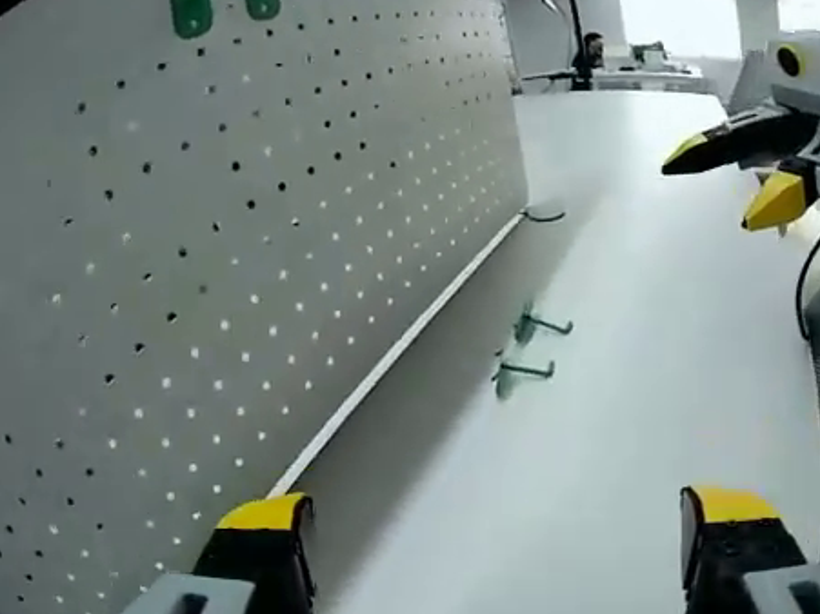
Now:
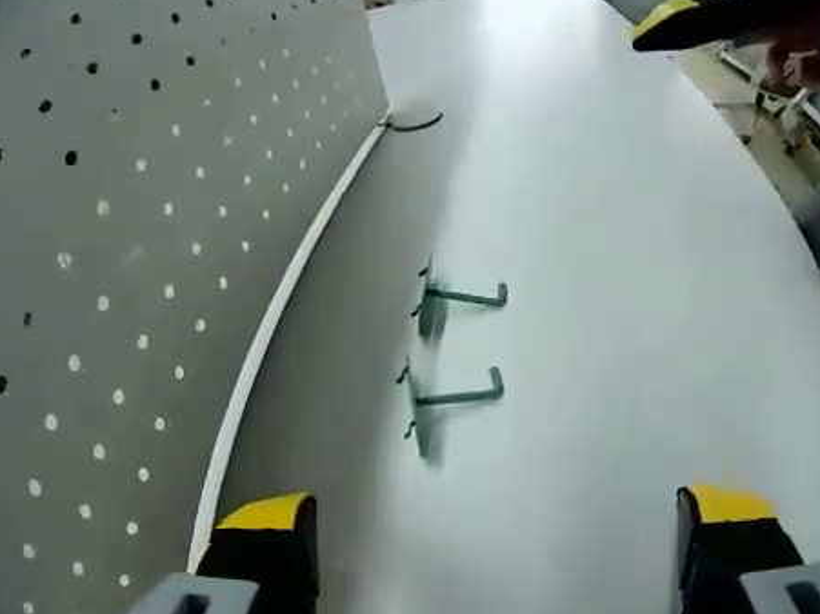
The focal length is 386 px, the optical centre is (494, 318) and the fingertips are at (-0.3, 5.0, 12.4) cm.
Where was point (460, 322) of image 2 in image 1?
[541, 337]
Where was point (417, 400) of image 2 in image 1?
[504, 365]
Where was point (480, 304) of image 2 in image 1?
[555, 330]
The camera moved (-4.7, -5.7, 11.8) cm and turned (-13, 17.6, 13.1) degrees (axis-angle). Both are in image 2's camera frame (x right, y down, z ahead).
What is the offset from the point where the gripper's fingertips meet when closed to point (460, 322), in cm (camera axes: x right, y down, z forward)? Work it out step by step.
Match in image 1: (541, 337)
Lens distortion: small
Corrected for the turn = (541, 337) rotated by (13, -17.6, -13.1) degrees = (415, 251)
Shift in y = 251 - 322 = -71 px
Pixels from centre = 251 - 318 = -67 px
Depth = (focal length × move down - pixels from centre × move ahead) / shift = (386 × (-5.7) - (-67) × 11.8) / (-71) = (-2200.2 - (-790.6)) / (-71) = -1409.6 / (-71) = 19.9 cm
Right of the camera = (x - centre x) × depth / focal length = (460 - 494) × 19.9 / 386 = -1.8 cm
Down from the camera = (y - centre y) × depth / focal length = (322 - 318) × 19.9 / 386 = 0.2 cm
From the fingertips = (right, down, depth) - fingertips = (-1.8, 0.2, 19.9) - (-0.3, 5.0, 12.4) = (-1.5, -4.8, 7.5) cm
Between the fingers? no
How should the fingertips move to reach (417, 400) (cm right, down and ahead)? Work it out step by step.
Match in image 1: (504, 365)
Lens distortion: small
Corrected for the turn = (504, 365) rotated by (13, -17.6, -13.1) degrees = (384, 288)
Shift in y = 288 - 400 = -112 px
Pixels from centre = 288 - 318 = -30 px
Depth = (focal length × move down - pixels from centre × move ahead) / shift = (386 × (-5.7) - (-30) × 11.8) / (-112) = (-2200.2 - (-354)) / (-112) = -1846.2 / (-112) = 16.5 cm
Right of the camera = (x - centre x) × depth / focal length = (417 - 494) × 16.5 / 386 = -3.3 cm
Down from the camera = (y - centre y) × depth / focal length = (400 - 318) × 16.5 / 386 = 3.5 cm
From the fingertips = (right, down, depth) - fingertips = (-3.3, 3.5, 16.5) - (-0.3, 5.0, 12.4) = (-3.0, -1.5, 4.1) cm
Between the fingers? no
